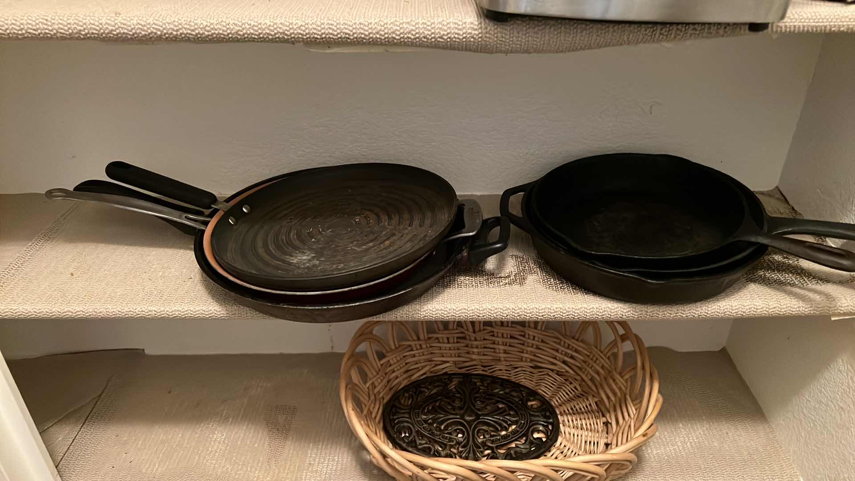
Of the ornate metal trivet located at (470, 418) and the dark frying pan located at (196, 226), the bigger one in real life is the dark frying pan.
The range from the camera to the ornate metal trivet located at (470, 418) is 101 centimeters.
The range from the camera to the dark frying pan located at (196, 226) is 88 centimeters.
